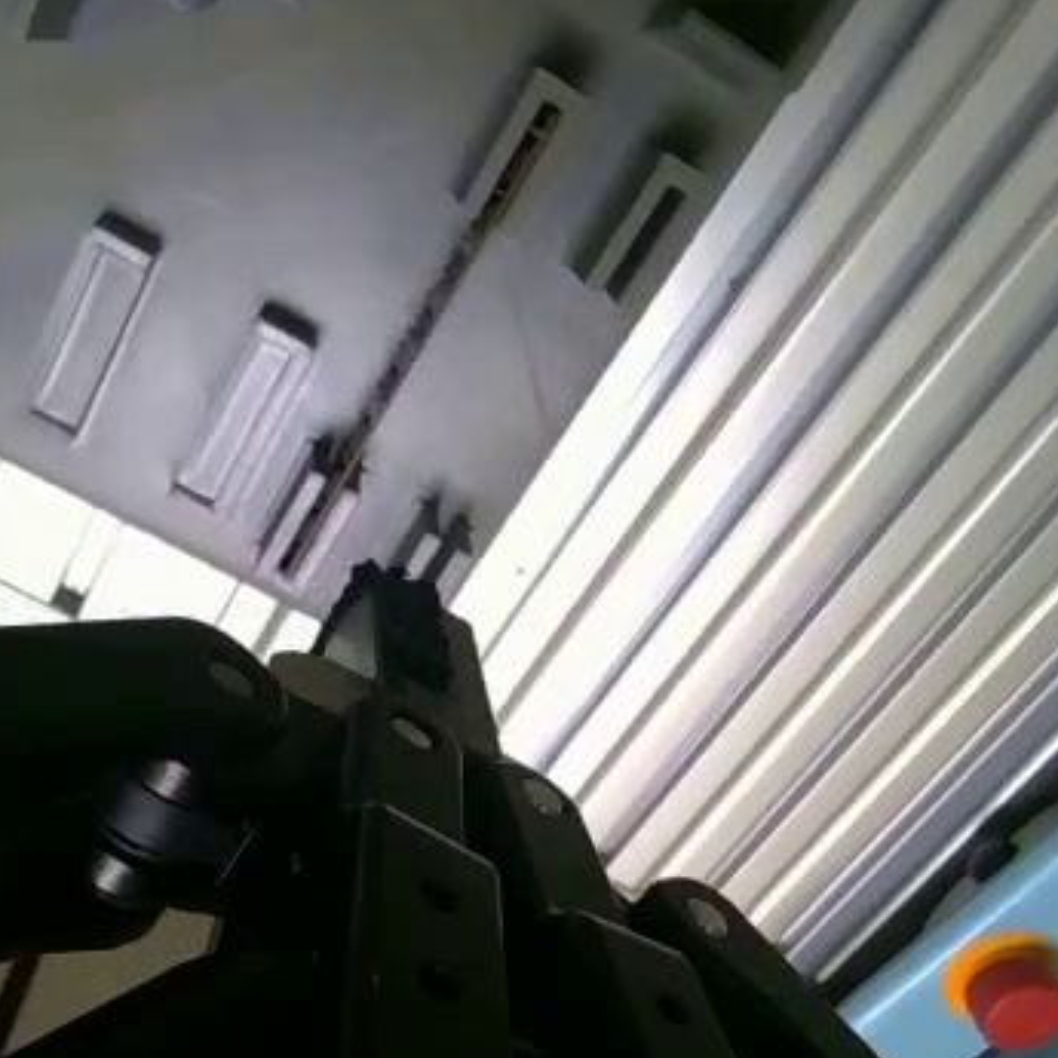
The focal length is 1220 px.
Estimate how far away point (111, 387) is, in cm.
33.3
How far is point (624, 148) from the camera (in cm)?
30.2
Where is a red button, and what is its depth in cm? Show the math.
Pixel: (1019, 1004)
Edges: (994, 963), (1048, 1045)
Size in the image = sqrt((1048 - 994)^2 + (1045 - 963)^2) = 98 px
Physical size: about 3.0 cm
Distance = focal length * physical size / size in the image = 1220 * 3.0 / 98 = 37.3 cm
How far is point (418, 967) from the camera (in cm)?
8.2
